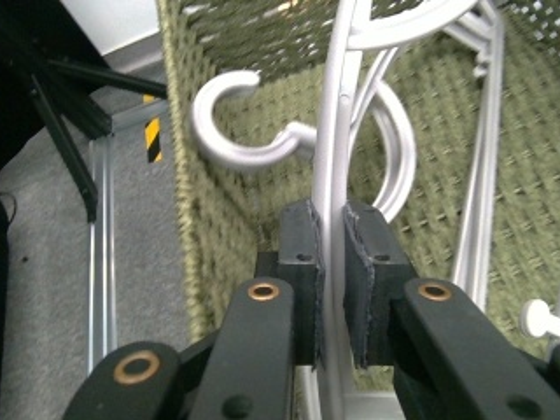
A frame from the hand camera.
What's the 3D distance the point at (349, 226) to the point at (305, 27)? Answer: 26.7 centimeters
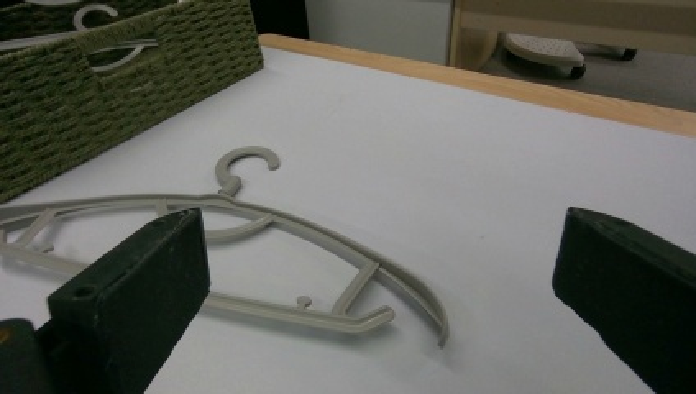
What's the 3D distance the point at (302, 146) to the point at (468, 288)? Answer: 22.6 centimeters
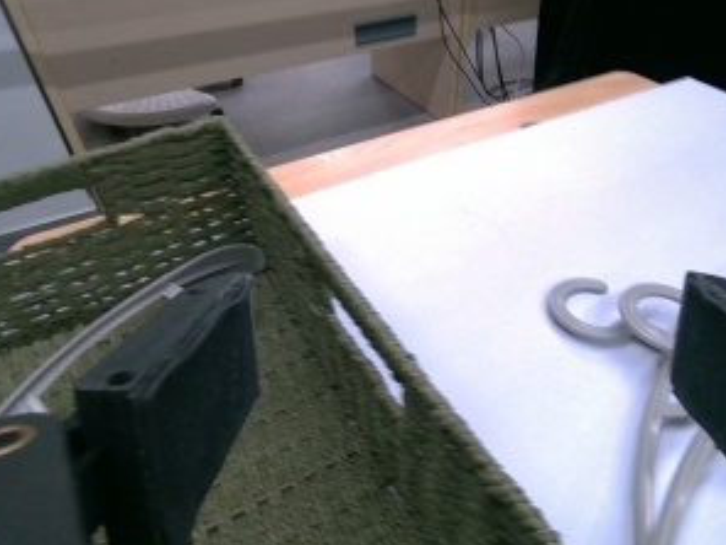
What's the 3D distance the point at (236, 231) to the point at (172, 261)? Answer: 4.8 centimeters
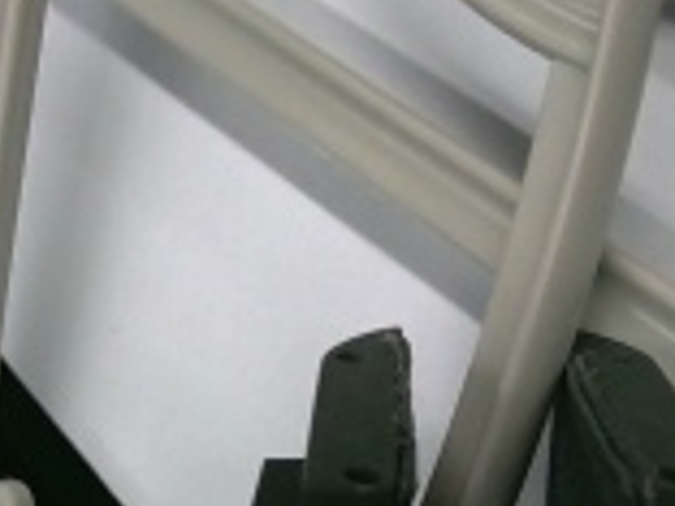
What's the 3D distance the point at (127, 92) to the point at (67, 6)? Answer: 2.5 centimeters
